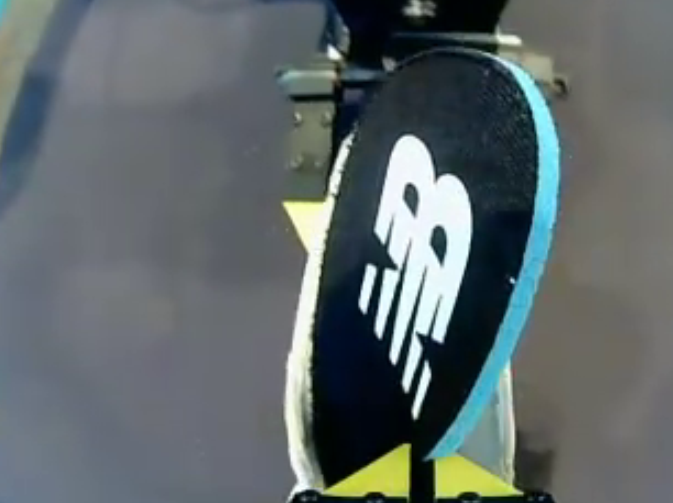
How far does the spot at (298, 286) lie from the point of view of this shot (centimeters)?
25.9 cm.

Work out how far the spot at (130, 436) is from the camera's viewpoint. (in centimeters)
26.7 cm.

how far apart the spot at (546, 431) and the spot at (216, 14)
(in centimeters)
35.5 cm.

